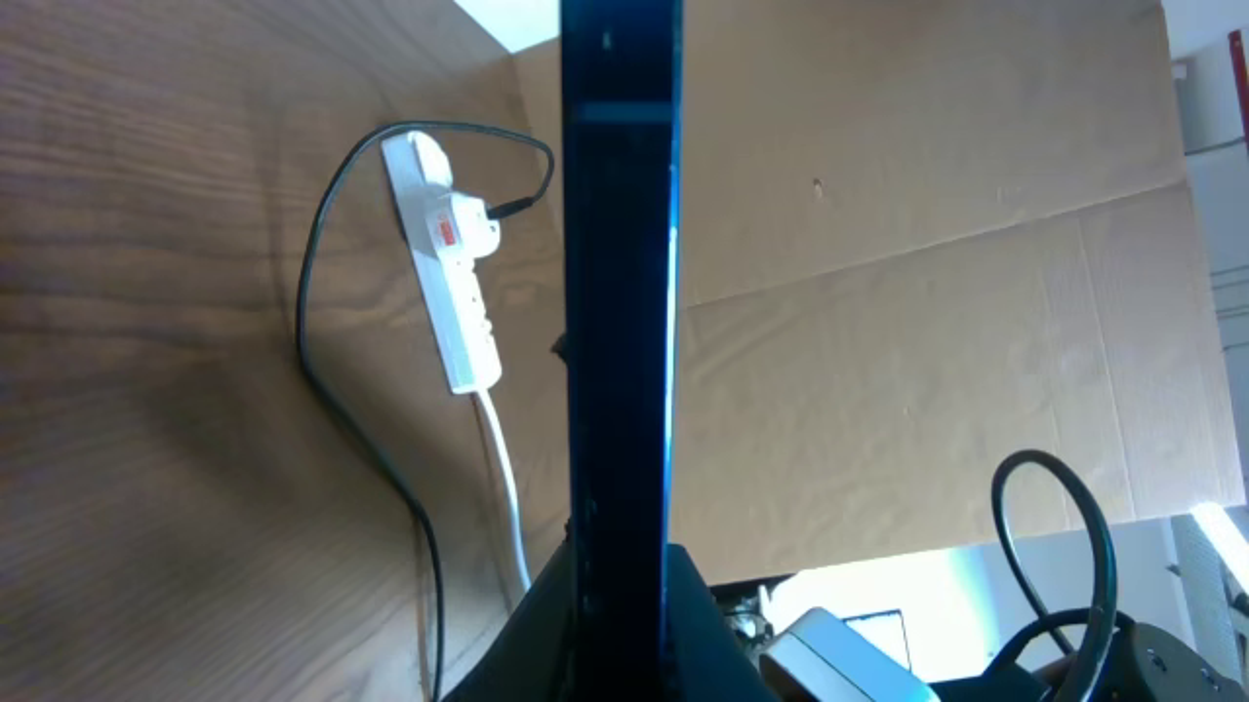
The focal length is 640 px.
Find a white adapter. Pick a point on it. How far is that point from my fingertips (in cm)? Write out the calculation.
Where the fingertips would meet: at (623, 576), depth ≈ 9.5 cm
White adapter: at (449, 231), depth ≈ 46.8 cm
Ahead = object depth - fingertip depth = 46.8 - 9.5 = 37.3 cm
Right of the fingertips ≈ -13.2 cm
Down from the fingertips ≈ -12.3 cm
Total distance = √(ahead² + right² + down²) = √(37.3² + (-13.2)² + (-12.3)²) = 41.4 cm
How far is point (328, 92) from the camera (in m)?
0.432
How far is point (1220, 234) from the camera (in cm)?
302.1
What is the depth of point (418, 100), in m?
0.571
